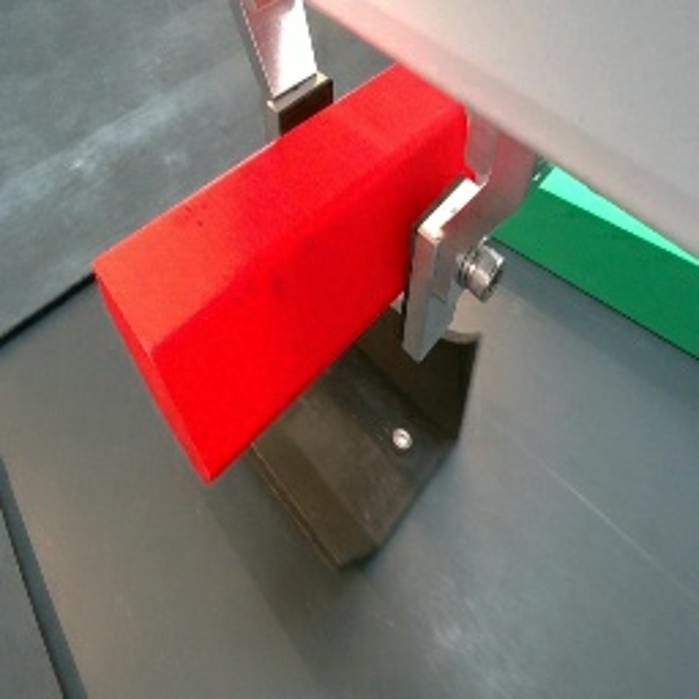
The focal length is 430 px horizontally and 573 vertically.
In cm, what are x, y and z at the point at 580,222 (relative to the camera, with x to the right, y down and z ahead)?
(16.9, -6.8, 30.0)

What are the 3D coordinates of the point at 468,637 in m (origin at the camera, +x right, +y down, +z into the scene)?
(0.064, 0.109, 0.213)

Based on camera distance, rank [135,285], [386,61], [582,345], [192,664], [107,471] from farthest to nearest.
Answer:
[386,61], [582,345], [107,471], [192,664], [135,285]

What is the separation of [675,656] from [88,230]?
44.6 centimetres

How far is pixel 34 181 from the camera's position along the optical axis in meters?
0.34

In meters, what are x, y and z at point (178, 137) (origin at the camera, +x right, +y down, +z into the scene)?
(-0.152, -0.148, 0.395)

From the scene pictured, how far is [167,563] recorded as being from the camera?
0.24 m

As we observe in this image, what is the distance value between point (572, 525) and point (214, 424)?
21.3cm

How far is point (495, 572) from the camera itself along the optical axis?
0.23 metres

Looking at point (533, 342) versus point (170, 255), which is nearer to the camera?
point (170, 255)

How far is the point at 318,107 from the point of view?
160 mm

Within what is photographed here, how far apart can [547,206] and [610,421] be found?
0.405 ft

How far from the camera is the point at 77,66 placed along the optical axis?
14.35 inches

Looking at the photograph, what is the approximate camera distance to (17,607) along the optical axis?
221 millimetres

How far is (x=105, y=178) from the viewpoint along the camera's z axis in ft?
1.20

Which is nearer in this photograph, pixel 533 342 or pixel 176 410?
pixel 176 410

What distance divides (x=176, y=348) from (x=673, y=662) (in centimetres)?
24.9

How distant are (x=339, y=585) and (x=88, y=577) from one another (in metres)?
0.14

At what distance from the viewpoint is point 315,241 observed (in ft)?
0.39

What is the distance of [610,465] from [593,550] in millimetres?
45

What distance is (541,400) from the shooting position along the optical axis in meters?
0.28

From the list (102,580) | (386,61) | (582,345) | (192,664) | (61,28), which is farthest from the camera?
(386,61)

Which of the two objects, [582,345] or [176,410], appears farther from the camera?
[582,345]
